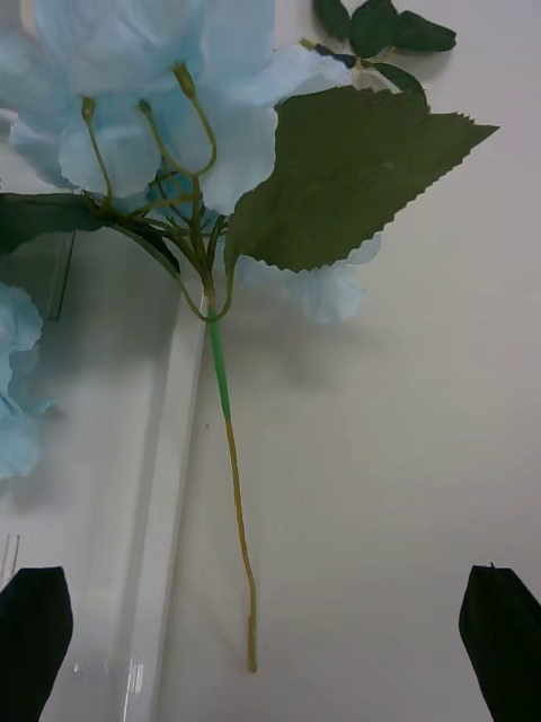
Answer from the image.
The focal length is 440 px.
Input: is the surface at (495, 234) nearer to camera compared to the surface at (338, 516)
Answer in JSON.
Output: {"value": false}
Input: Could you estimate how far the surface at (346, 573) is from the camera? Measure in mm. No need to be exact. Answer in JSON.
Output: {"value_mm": 270}
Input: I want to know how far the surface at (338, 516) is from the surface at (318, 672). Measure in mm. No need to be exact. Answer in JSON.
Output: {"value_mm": 90}
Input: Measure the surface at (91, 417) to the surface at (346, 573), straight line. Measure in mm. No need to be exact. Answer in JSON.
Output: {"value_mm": 177}
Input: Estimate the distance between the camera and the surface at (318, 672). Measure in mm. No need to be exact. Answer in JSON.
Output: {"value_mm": 258}
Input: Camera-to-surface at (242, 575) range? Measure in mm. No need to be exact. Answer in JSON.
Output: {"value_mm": 250}
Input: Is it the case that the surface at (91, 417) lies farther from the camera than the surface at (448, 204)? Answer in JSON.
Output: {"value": false}
